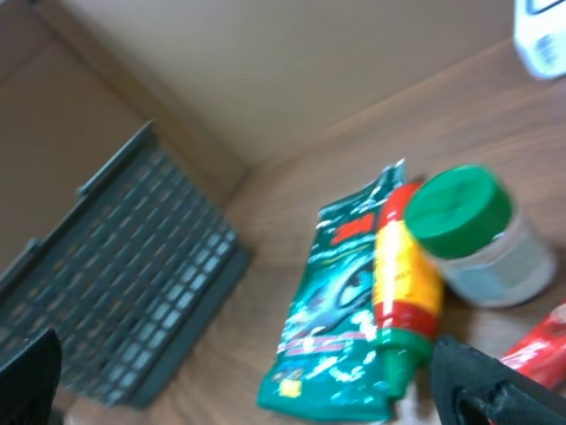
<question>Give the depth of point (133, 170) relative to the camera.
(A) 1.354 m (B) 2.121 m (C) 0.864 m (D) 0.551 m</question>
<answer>D</answer>
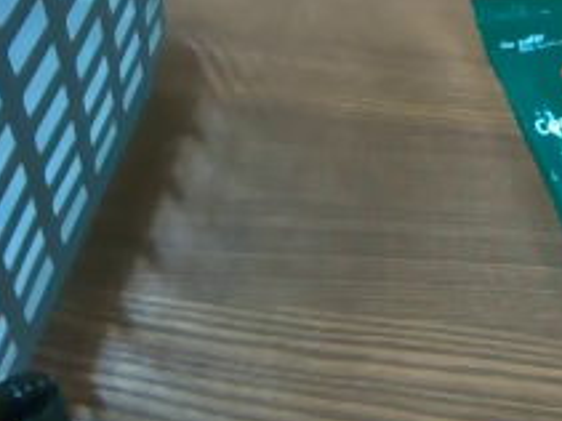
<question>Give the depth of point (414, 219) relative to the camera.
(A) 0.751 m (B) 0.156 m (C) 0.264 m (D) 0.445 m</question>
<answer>D</answer>
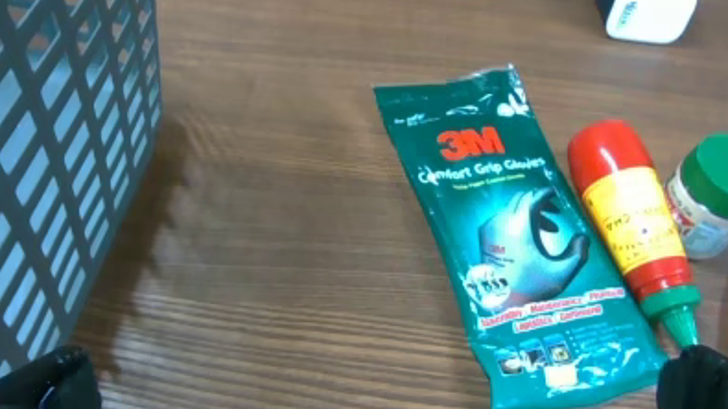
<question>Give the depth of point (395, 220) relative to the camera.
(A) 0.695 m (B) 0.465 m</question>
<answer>B</answer>
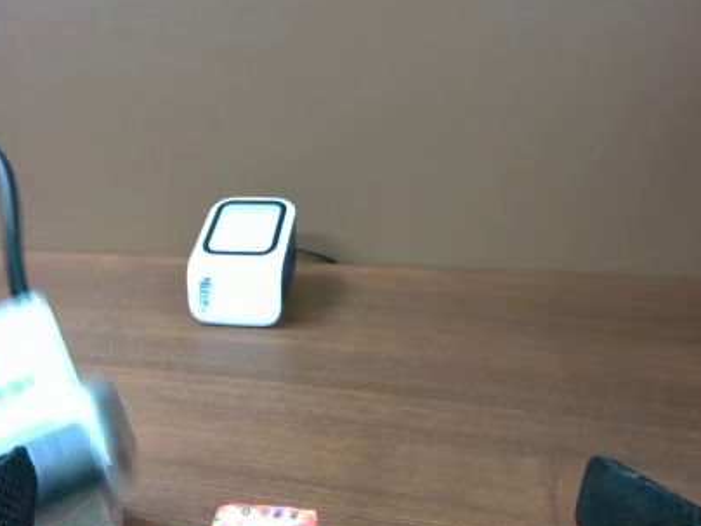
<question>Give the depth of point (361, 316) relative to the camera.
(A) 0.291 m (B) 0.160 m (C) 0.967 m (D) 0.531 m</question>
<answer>D</answer>
